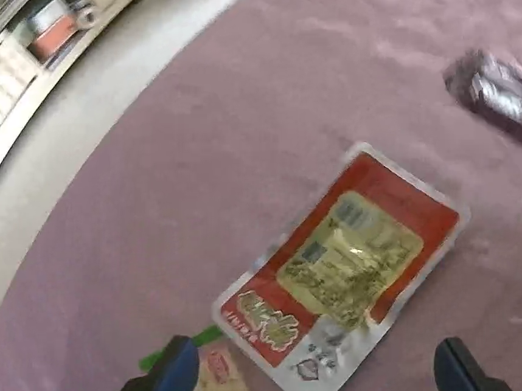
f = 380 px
If the red packet seen at (316, 305) slides left in the image, does the sideways gap between it and the dark purple snack packet seen at (485, 86) get smaller?

No.

Is `depth(the dark purple snack packet seen at (485, 86)) - depth(the red packet seen at (316, 305))` positive or negative?

Negative.

If the red packet seen at (316, 305) tows the dark purple snack packet seen at (485, 86) behind it, which way is the pair heading in the image, right or left?

Left.

